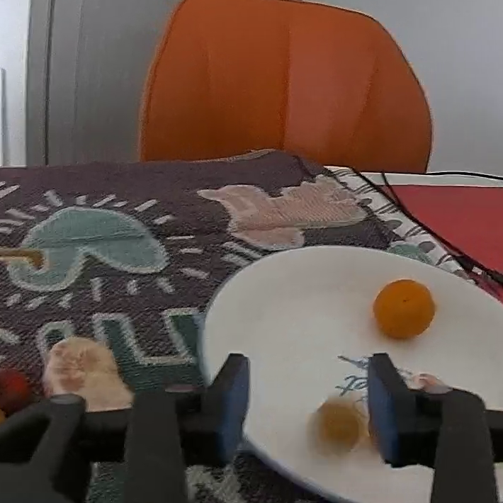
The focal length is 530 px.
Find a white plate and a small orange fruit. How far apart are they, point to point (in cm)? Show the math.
White plate: at (299, 309), depth ~ 32.3 cm
Small orange fruit: at (405, 306), depth ~ 32.4 cm
Difference in the image plane ~ 6.6 cm
Depth difference = 32.4 - 32.3 = 0.1 cm
Total distance = sqrt(difference in the image plane**2 + depth difference**2) = sqrt(6.6**2 + 0.1**2) = 6.6 cm
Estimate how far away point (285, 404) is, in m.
0.26
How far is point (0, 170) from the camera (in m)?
0.43
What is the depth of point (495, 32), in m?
1.00
